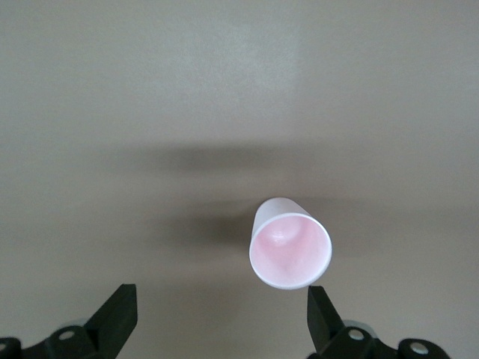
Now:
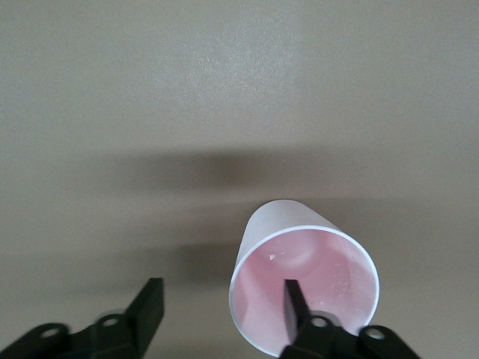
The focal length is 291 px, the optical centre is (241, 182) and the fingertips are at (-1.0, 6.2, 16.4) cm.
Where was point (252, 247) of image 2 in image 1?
[262, 225]
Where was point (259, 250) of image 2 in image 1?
[267, 227]
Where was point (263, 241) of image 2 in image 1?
[269, 221]
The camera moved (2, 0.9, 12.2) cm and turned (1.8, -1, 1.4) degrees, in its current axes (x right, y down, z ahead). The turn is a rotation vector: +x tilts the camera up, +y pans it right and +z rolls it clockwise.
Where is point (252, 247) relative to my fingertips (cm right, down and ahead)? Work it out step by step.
Same point in image 1: (262, 225)
Lens distortion: small, but the parallax is too slight for a reliable depth
Depth: about 15.5 cm
Right of the camera = (x - centre x) * depth / focal length = (252 - 241) * 15.5 / 291 = 0.6 cm
Down from the camera = (y - centre y) * depth / focal length = (247 - 182) * 15.5 / 291 = 3.5 cm
From the fingertips = (right, down, depth) - fingertips = (0.6, 3.5, 15.5) - (-1.0, 6.2, 16.4) = (1.6, -2.7, -0.9) cm
Between the fingers? no
